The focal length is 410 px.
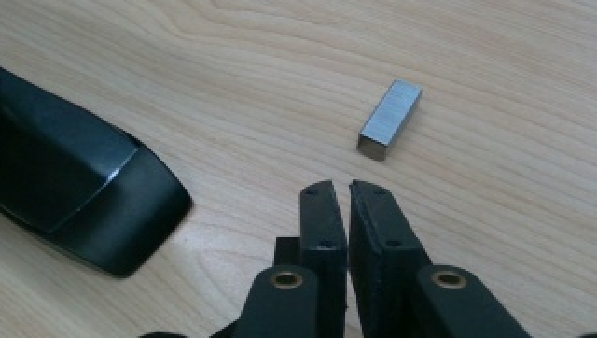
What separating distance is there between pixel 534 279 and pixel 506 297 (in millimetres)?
13

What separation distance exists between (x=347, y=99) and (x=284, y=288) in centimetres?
12.9

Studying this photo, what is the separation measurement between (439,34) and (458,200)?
0.10 m

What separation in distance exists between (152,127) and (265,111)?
5.0cm

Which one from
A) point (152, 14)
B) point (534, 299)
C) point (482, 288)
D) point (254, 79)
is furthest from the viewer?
point (152, 14)

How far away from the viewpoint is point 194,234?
14.9cm

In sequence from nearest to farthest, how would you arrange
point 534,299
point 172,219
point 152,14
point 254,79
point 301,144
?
point 534,299 → point 172,219 → point 301,144 → point 254,79 → point 152,14

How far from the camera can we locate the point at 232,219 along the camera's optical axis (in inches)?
5.95

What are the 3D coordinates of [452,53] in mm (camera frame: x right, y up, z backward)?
(74, 56, -196)

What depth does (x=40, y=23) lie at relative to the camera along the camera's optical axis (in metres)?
0.22

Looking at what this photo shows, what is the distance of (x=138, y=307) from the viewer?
134 millimetres

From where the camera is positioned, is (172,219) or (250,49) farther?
(250,49)

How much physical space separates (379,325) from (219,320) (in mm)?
73

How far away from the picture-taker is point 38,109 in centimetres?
16.7

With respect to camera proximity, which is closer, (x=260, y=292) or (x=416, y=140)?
(x=260, y=292)

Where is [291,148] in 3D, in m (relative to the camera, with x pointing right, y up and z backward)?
(-0.003, 0.008, -0.168)

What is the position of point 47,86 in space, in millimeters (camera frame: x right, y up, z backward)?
(-119, 39, -196)

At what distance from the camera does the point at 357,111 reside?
0.585 feet

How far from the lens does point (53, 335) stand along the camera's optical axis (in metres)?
0.13

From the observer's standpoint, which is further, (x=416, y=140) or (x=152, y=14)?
(x=152, y=14)

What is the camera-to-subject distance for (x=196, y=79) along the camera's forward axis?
0.19 meters

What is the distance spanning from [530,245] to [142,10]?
219mm

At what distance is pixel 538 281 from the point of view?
0.435 feet
